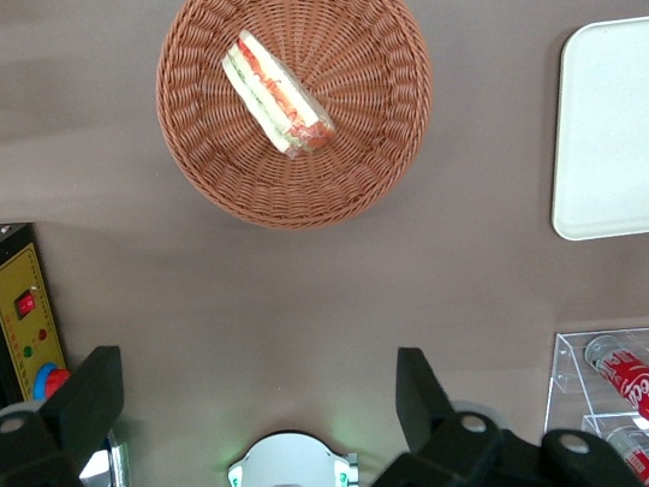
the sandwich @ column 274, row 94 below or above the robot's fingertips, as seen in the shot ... above
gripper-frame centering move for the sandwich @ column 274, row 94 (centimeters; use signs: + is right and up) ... -1, 11
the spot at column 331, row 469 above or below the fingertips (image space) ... below
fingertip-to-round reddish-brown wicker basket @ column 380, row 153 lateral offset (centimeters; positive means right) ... 11
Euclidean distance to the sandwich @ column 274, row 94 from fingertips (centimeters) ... 33
